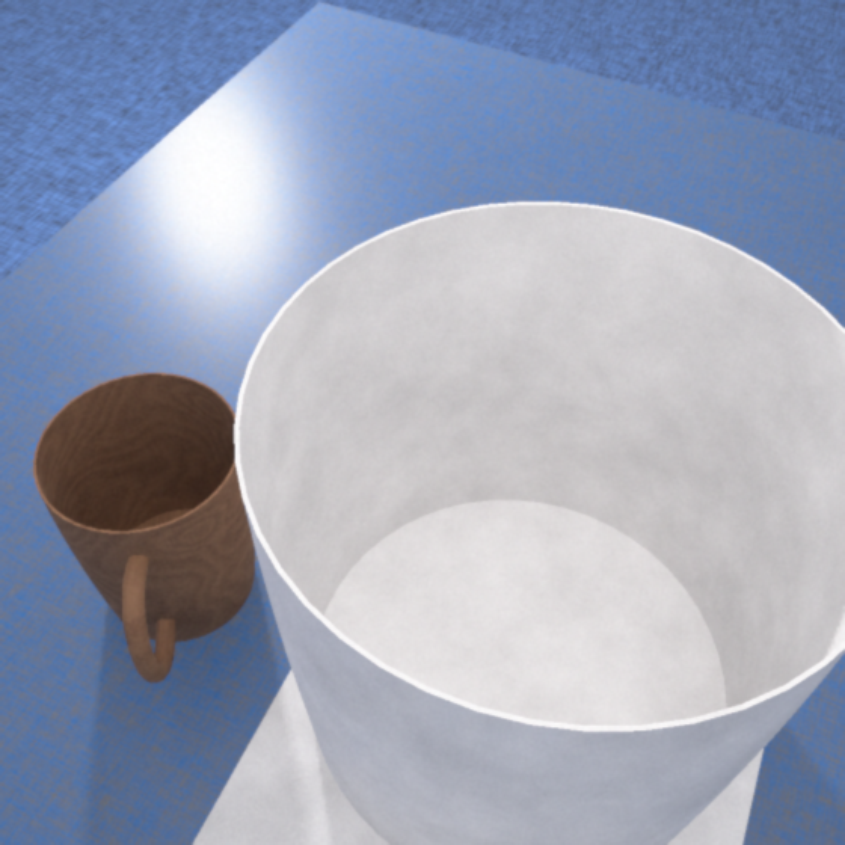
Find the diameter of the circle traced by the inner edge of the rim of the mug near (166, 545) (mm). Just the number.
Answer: 94
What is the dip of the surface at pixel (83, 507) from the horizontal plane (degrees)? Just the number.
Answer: 86
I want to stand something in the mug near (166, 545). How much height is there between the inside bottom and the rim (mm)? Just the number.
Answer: 110
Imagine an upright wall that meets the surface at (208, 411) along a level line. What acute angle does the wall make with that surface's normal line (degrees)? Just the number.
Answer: 89
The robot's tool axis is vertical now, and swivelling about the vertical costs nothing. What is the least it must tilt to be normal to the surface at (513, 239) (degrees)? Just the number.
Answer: 89
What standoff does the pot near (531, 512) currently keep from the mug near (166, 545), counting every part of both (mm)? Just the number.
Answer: 29
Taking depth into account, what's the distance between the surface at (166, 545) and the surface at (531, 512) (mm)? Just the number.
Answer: 226
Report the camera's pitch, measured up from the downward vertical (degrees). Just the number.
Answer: 40
